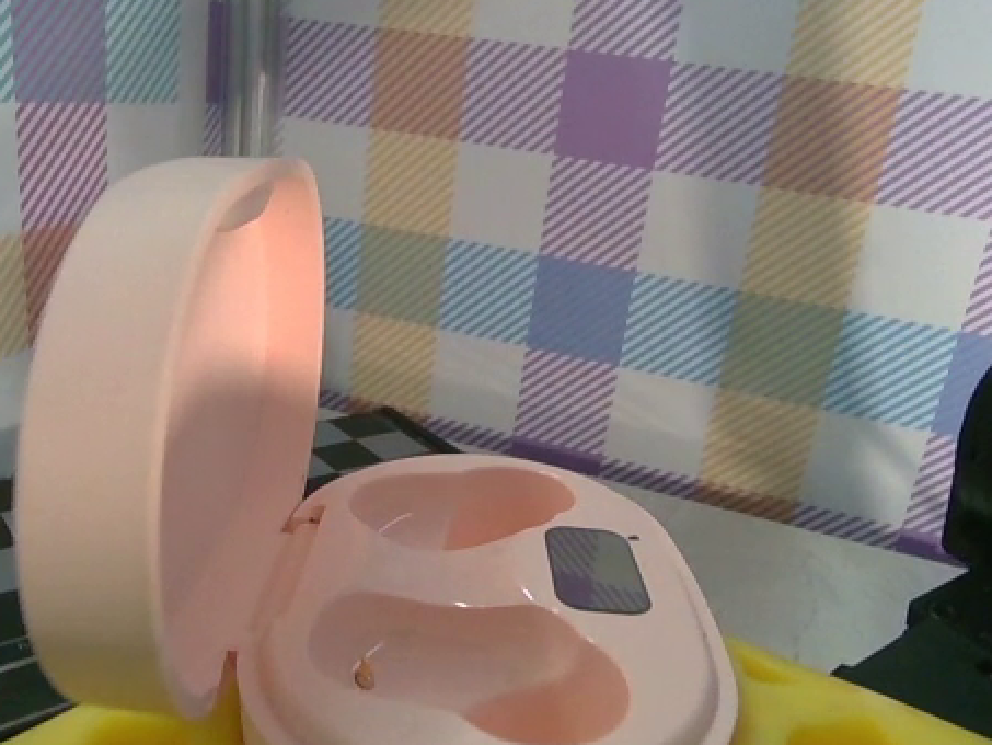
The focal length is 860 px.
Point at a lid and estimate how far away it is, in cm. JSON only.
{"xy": [134, 520], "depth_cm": 5.2}
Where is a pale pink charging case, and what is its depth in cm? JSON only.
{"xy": [436, 732], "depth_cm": 5.7}
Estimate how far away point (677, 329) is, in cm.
75.4
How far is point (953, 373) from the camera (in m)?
0.69
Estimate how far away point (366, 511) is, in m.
0.09
